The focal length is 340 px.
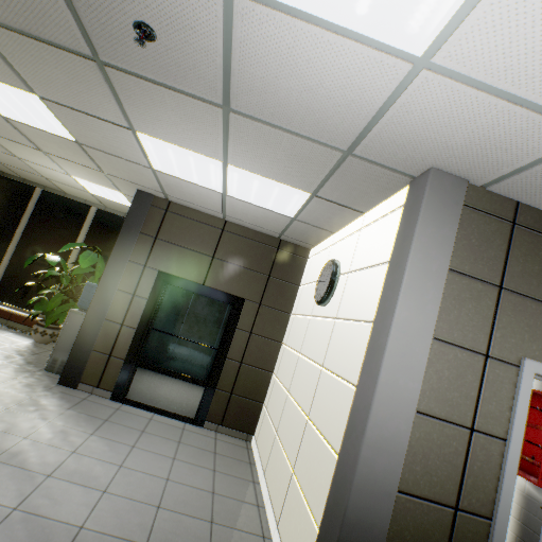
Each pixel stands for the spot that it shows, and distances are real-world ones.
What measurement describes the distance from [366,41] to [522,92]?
0.80 meters

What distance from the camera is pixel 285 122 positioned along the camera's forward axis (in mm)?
2486

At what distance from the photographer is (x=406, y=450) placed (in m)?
2.24

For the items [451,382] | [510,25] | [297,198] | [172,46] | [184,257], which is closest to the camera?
[510,25]

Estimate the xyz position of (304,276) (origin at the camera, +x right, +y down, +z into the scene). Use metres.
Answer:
(0.56, 0.08, 5.70)

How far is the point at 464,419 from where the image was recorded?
234 cm

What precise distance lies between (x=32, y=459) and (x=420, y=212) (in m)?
3.98

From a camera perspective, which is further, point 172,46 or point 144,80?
point 144,80

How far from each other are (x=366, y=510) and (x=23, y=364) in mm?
5672

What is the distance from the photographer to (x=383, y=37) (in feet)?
5.20

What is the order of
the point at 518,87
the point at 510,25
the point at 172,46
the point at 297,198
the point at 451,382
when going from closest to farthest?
the point at 510,25 → the point at 518,87 → the point at 172,46 → the point at 451,382 → the point at 297,198

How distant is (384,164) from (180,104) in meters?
1.69

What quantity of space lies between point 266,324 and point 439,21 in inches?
187

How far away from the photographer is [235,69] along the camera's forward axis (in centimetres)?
209

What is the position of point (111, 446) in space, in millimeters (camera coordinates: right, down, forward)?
(-1810, 1980, 3879)

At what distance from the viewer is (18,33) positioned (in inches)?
94.7

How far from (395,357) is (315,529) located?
138 cm

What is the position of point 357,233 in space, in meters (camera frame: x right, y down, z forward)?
(0.95, -0.41, 3.72)

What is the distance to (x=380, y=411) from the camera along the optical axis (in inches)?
88.0

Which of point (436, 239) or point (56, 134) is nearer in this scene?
point (436, 239)

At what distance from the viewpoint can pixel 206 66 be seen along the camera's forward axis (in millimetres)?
2144

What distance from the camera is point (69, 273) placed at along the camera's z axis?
7337 millimetres
